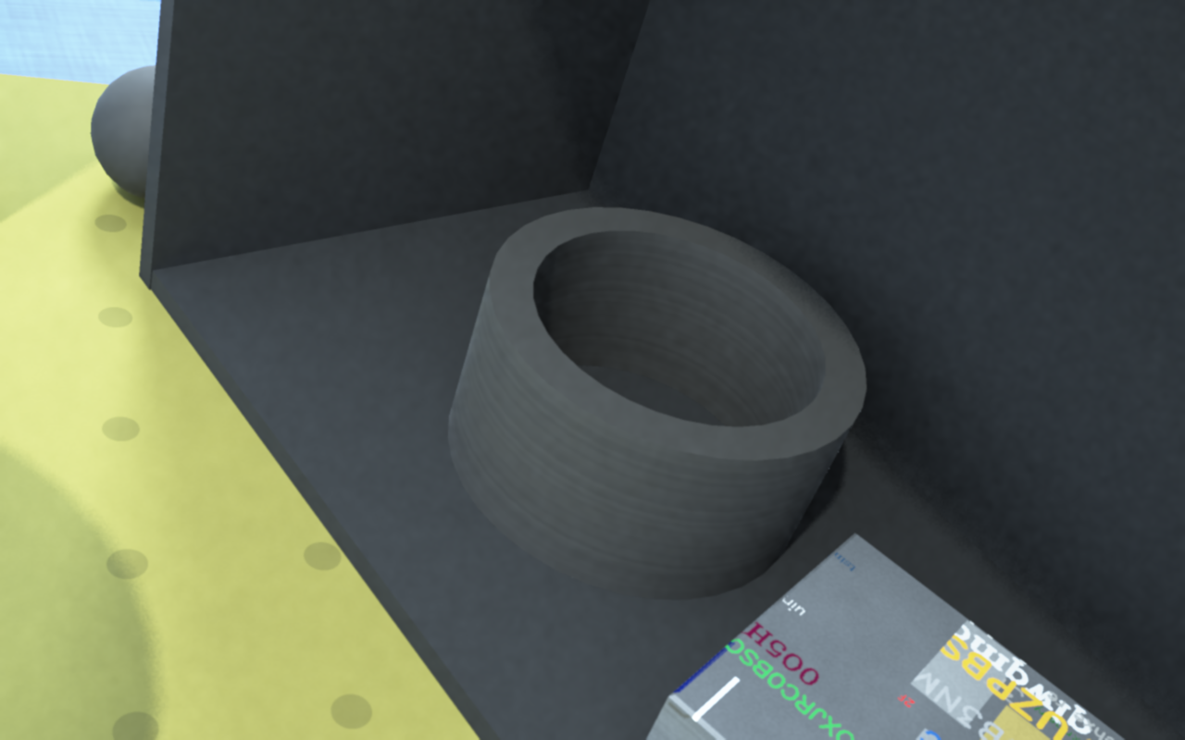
deeper object, point (697, 414) vs point (609, 698): point (697, 414)
true distance point (356, 211) to point (1021, 672) (meters): 0.226
depth to point (356, 211) (meters): 0.388
est. distance point (515, 90) to point (1069, 156) (meters): 0.166
point-to-point distance point (697, 414)–point (696, 53) (meters): 0.114
point (1069, 156) distance to camera (meters): 0.315
